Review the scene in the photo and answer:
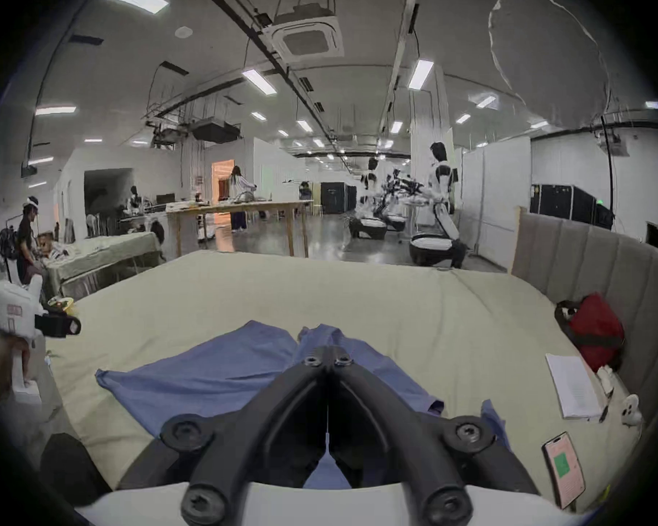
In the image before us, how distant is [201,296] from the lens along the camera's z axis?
2.099ft

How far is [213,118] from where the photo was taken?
462.3 centimetres

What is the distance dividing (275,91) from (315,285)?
5.017 metres

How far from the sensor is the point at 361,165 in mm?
7262

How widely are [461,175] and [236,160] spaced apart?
690.0cm

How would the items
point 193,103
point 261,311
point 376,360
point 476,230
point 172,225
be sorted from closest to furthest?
point 376,360, point 261,311, point 172,225, point 476,230, point 193,103

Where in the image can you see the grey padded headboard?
(598, 254)

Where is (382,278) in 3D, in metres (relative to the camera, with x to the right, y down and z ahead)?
(0.224, 0.067, 0.836)

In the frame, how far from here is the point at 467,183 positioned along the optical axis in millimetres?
2899

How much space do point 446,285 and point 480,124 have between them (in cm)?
983.1

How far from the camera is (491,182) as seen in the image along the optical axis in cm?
220.3

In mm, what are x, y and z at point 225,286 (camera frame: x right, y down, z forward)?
(-402, 91, 732)

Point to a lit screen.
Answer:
(563,468)

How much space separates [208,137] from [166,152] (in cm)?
185.4

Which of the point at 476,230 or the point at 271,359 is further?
the point at 476,230

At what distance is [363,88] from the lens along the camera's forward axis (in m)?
5.426

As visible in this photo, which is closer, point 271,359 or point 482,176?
point 271,359

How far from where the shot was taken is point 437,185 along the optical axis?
2041 millimetres

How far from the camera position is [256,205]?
5.892 feet
